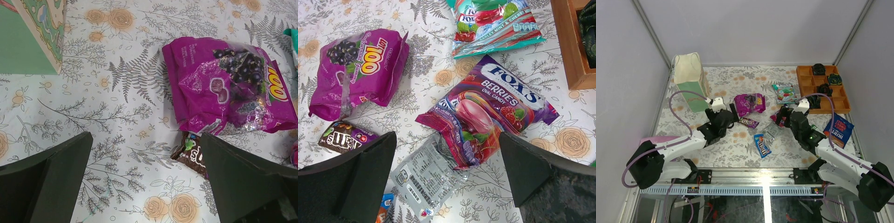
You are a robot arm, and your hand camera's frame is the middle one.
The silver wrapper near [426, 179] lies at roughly 253 mm from the camera.
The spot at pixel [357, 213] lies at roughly 88 mm from the camera.
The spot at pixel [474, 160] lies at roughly 208 mm from the camera.
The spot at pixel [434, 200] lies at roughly 245 mm from the camera.
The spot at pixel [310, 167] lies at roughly 78 mm from the camera.
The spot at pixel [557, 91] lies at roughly 251 mm from the camera.
